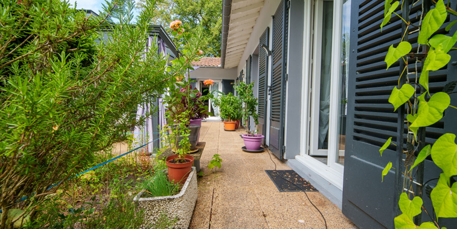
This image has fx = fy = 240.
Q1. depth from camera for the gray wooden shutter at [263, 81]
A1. 4.14 m

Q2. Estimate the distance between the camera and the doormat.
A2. 2.39 m

